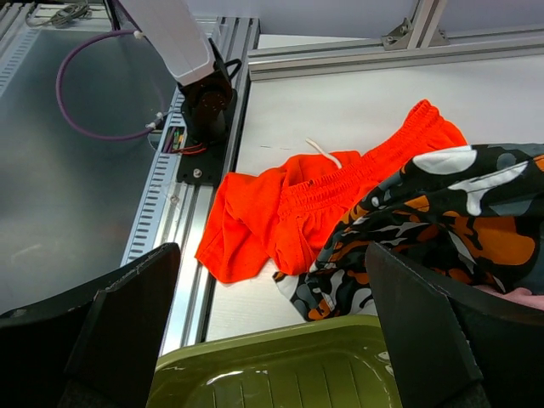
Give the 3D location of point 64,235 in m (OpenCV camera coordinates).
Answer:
(-0.315, 0.041, 0.491)

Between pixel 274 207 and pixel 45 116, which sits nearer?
pixel 274 207

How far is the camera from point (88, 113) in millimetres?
596

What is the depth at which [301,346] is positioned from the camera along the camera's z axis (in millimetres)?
348

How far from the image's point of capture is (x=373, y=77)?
2.016 ft

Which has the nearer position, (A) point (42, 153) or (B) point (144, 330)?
(B) point (144, 330)

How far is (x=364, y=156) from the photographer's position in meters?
0.475

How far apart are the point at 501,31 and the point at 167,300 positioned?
75.4 cm

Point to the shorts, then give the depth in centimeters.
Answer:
(306, 212), 43.4 centimeters

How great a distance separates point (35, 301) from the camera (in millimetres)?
448

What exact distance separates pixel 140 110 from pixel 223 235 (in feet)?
0.991

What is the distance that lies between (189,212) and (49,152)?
0.918 feet

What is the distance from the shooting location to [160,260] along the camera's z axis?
4.95 inches

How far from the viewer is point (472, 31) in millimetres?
608

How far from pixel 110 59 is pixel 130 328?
27.99 inches

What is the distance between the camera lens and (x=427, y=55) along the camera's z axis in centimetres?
60.6

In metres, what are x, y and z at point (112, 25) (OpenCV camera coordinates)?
(-0.341, -0.381, 0.690)
